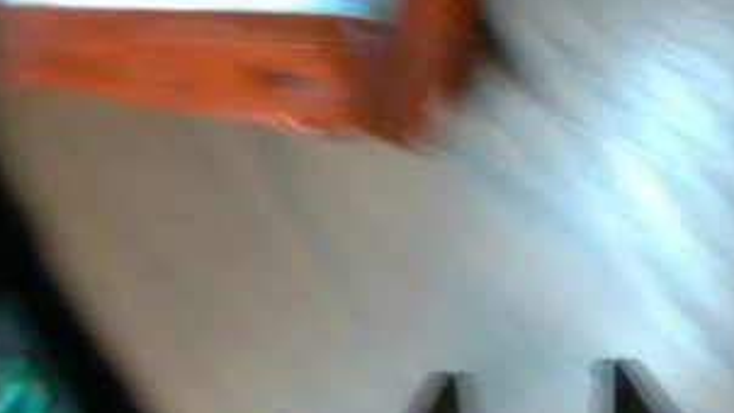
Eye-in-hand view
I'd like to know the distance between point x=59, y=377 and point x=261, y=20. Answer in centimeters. Looks like 20.7cm.
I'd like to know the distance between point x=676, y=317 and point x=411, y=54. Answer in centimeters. Looks like 6.7cm.
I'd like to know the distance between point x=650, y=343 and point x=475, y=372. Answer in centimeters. Looks like 4.7cm.
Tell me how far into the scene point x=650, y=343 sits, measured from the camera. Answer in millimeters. Approximately 141mm.
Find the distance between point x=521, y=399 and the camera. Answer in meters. I'd say 0.169m.
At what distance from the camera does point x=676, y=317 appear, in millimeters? I'd estimate 135mm.
